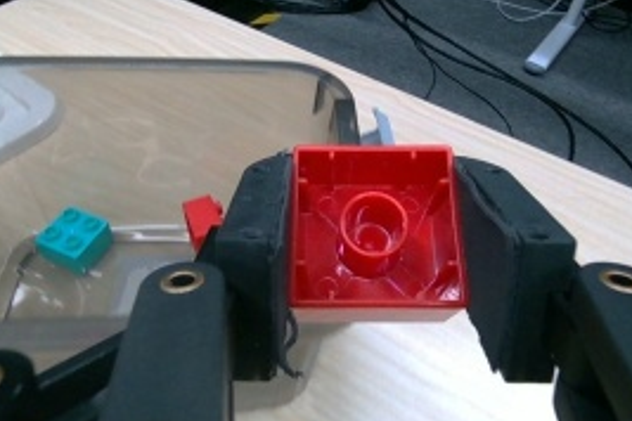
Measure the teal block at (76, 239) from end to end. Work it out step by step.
Real size ≈ 3.6 cm
Edges: (55, 261), (98, 218)
Size in pixels = sqrt((98 - 55)^2 + (261 - 218)^2) = 61 px
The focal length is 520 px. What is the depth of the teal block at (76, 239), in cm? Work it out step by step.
Depth = focal length * real size / size in pixels = 520 * 3.6 / 61 = 30.7 cm
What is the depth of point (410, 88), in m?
1.567
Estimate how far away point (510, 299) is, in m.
0.072
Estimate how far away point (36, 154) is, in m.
0.313
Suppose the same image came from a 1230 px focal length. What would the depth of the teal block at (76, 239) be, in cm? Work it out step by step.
Depth = focal length * real size / size in pixels = 1230 * 3.6 / 61 = 72.6 cm
